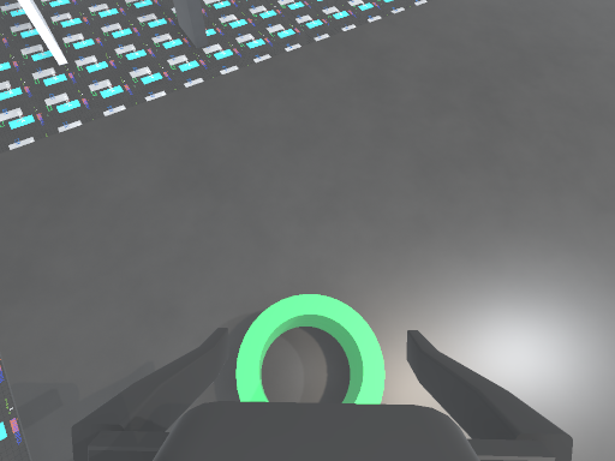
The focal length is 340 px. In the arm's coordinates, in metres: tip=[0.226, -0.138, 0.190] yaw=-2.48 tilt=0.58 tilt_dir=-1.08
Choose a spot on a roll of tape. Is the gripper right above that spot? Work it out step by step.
Roll of tape: at (327, 321)
Spot straight below the gripper: (296, 371)
Offset right in the picture ≈ 0.022 m
Offset up in the picture ≈ 0.035 m
Picture right, in the arm's axes = (cos(yaw), sin(yaw)) = (cos(-2.48), sin(-2.48)) = (-0.789, -0.614)
Picture up, in the arm's axes = (-sin(yaw), cos(yaw)) = (0.614, -0.789)
Move = offset right · picture right + offset up · picture up = 0.022 · (-0.789, -0.614) + 0.035 · (0.614, -0.789) = (0.004, -0.041) m
Goal = tip + move = (0.226, -0.138) + (0.004, -0.041) = (0.230, -0.179) m
Length of the move = √(0.004² + (-0.041)²) = 0.041 m
Lined up (within 0.02 m)? 0.041 ≥ 0.02, so no
